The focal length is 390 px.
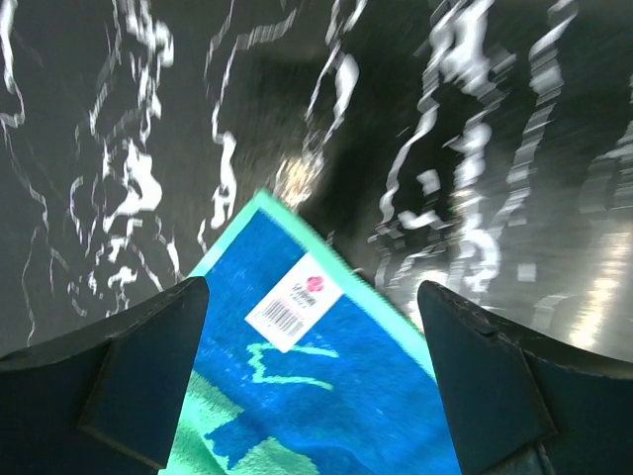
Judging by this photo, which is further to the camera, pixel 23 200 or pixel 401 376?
pixel 23 200

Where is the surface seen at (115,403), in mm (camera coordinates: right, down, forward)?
(-44, 35, 83)

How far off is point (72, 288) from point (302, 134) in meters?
0.187

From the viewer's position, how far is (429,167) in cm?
19.3

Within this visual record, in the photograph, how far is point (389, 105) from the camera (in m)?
0.190

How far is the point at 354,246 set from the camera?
0.692ft

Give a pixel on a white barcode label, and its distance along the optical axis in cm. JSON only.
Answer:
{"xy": [295, 301], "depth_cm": 21.4}

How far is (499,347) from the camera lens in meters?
0.087

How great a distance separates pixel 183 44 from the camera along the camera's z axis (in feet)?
0.660

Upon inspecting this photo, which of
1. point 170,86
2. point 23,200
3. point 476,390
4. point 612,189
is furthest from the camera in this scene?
point 23,200

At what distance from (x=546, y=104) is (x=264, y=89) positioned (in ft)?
0.446

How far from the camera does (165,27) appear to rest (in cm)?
20.1

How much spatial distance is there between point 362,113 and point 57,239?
20.9 centimetres

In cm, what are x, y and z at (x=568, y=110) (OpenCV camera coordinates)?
(11.5, -6.0, 17.5)

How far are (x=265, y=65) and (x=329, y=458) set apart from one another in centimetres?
23.0

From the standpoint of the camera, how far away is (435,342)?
0.133 meters

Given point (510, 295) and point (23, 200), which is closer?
point (510, 295)

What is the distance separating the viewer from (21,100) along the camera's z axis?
0.228 m
